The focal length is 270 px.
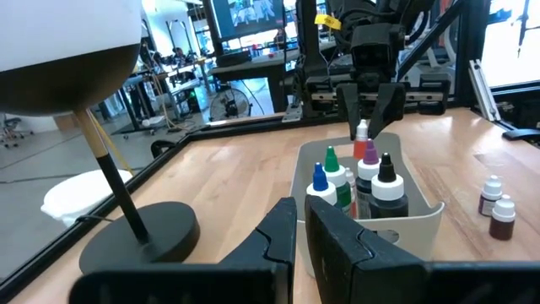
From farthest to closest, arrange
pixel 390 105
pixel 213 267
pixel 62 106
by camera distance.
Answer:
1. pixel 390 105
2. pixel 62 106
3. pixel 213 267

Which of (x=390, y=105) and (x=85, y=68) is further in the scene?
(x=390, y=105)

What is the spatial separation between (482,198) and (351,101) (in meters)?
0.19

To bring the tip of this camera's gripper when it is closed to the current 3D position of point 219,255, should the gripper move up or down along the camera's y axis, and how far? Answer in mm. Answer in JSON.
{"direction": "down", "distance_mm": 108}

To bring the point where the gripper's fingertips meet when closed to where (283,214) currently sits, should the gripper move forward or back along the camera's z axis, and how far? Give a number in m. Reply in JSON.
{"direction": "back", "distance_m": 0.024}

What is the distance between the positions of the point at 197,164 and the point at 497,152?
57.6 centimetres

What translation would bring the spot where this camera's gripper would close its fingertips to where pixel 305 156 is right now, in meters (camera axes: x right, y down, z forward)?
(0.039, -0.017, 0.295)

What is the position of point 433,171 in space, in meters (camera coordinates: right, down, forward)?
(0.251, 0.025, 0.424)

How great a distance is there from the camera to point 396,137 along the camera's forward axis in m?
0.37

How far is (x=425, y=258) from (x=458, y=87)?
21.75 inches

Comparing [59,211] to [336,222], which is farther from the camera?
[59,211]

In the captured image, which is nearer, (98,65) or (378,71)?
(98,65)

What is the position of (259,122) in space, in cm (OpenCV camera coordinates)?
(-3.8, -9.4, 80.6)

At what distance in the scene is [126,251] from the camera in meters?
0.34

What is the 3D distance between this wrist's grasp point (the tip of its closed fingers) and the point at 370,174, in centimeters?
18.4

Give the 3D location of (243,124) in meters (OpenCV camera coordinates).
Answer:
(-0.086, -0.090, 0.816)

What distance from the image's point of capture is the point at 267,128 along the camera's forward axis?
29.82 inches

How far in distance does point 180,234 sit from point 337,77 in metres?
0.30

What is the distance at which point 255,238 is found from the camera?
0.07 meters

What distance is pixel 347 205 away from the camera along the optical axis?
0.28m

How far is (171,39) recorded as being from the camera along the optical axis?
410.5 cm

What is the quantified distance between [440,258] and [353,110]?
0.631ft

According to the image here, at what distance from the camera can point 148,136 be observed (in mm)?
4036

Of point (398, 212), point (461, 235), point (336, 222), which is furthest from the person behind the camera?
point (461, 235)

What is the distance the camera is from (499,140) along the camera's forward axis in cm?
47.1

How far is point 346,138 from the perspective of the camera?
40.2 cm

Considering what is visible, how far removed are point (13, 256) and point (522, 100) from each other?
2873 millimetres
